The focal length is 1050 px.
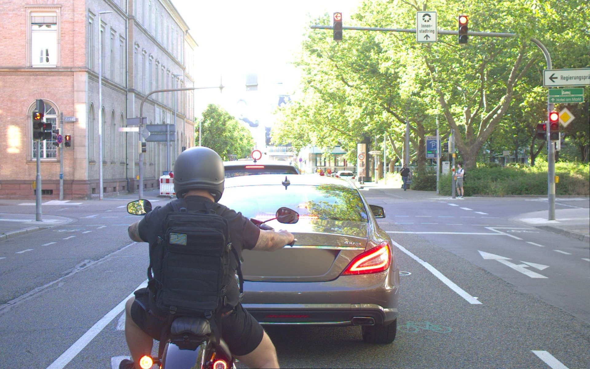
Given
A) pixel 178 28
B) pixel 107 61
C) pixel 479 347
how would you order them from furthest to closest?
pixel 178 28
pixel 107 61
pixel 479 347

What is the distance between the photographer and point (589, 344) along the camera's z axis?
366 inches

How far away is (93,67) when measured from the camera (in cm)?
4817

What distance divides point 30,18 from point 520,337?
42122 mm

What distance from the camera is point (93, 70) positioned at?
158ft

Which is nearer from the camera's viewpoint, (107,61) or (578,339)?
(578,339)

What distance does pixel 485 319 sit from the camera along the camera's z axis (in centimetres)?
1060

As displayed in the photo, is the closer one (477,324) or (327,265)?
(327,265)

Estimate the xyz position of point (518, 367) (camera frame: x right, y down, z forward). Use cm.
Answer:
(174, 142, 810)

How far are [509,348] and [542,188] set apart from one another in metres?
44.5

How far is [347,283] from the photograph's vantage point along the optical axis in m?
7.94

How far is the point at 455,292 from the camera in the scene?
1295cm

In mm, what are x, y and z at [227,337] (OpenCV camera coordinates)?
(-309, 738, 5003)

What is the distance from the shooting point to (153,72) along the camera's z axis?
6657cm

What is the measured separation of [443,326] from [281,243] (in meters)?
5.01

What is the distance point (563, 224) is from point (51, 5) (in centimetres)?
2844

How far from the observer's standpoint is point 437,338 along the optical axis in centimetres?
941

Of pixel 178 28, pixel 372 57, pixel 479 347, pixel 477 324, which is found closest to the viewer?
pixel 479 347

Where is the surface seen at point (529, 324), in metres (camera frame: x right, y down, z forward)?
(2.32, 1.40, 10.36)

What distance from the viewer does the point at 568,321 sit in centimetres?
1070

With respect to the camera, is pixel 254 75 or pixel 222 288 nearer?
pixel 222 288

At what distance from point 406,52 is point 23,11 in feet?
68.5

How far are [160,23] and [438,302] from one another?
197 ft
